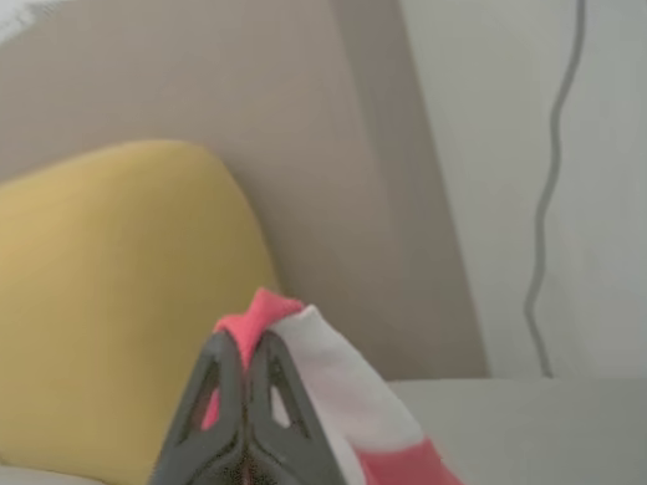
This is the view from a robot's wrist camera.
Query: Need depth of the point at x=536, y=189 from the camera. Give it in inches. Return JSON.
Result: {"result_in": 37.4}
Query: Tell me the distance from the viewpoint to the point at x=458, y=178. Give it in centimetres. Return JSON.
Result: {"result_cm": 99.1}
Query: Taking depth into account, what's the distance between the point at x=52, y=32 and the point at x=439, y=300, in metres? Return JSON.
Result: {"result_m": 0.700}
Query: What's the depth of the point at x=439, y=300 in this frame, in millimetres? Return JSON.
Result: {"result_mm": 903}
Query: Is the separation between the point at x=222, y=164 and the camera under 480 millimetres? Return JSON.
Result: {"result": false}
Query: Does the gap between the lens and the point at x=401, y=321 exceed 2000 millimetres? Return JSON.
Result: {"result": false}
